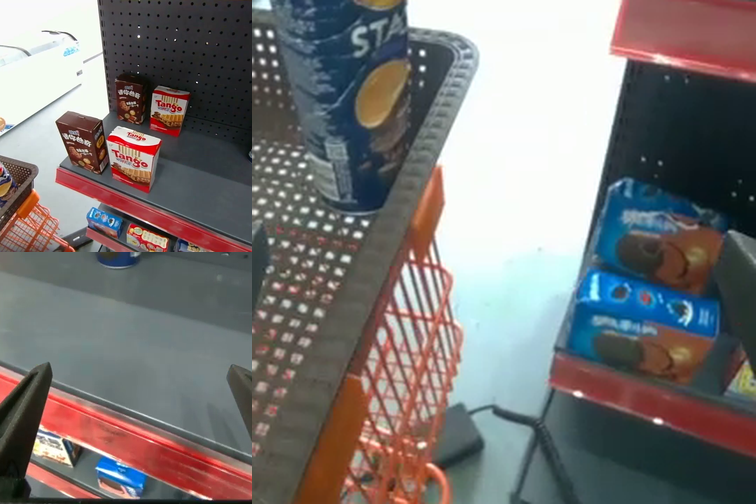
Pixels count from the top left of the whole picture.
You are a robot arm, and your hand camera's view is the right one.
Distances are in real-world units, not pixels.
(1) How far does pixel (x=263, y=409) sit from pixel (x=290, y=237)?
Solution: 121mm
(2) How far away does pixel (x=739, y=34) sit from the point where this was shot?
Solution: 340mm
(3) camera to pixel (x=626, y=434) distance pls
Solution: 1084mm
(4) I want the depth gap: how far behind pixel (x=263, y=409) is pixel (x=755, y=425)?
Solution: 347mm
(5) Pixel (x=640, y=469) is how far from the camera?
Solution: 1048mm
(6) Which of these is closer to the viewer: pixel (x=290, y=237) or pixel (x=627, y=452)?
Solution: Pixel (x=290, y=237)
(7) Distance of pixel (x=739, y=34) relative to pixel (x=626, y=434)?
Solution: 881mm
